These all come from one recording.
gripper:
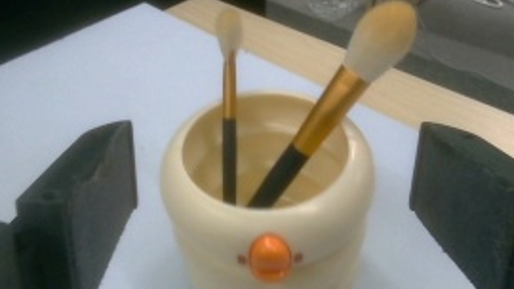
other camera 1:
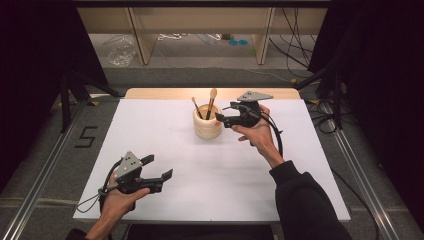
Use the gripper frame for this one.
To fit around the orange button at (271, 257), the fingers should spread 21 mm.
